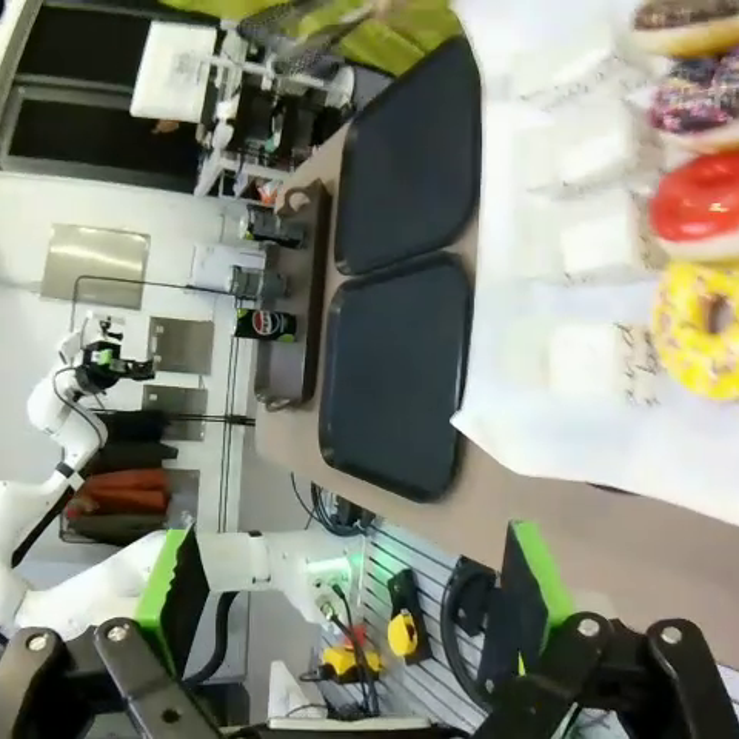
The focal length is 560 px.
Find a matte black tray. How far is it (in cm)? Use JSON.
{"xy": [397, 322], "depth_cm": 64.0}
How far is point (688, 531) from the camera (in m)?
0.294
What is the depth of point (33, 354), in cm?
388.1
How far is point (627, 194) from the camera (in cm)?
32.0
